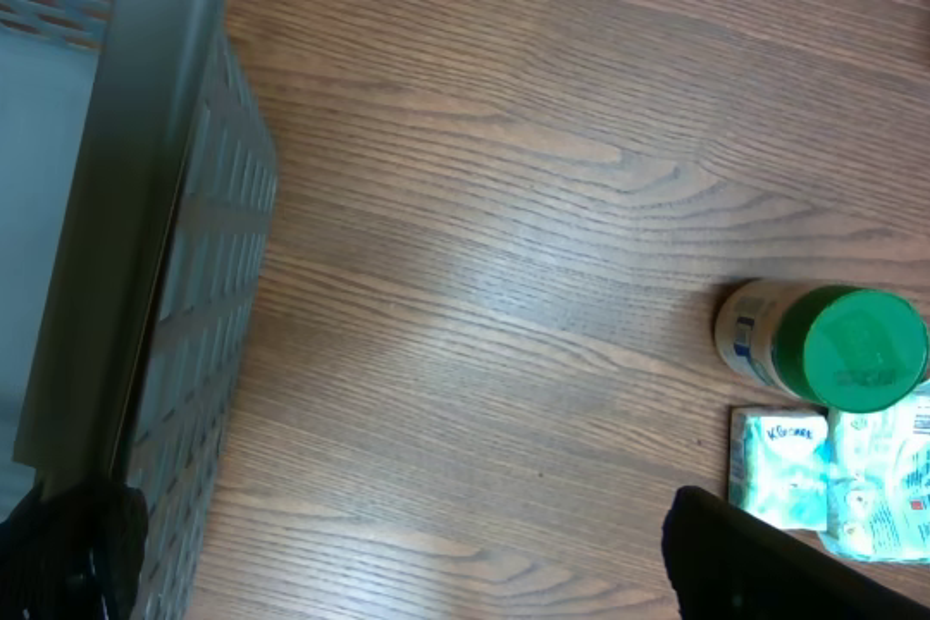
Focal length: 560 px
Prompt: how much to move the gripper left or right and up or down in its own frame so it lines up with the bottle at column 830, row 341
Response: Shift 8.8 in right and 2.7 in down.

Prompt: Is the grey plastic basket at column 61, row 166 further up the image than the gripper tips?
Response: Yes.

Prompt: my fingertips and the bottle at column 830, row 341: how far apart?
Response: I estimate 11.6 in.

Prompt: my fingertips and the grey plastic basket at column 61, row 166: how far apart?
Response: I estimate 14.0 in.

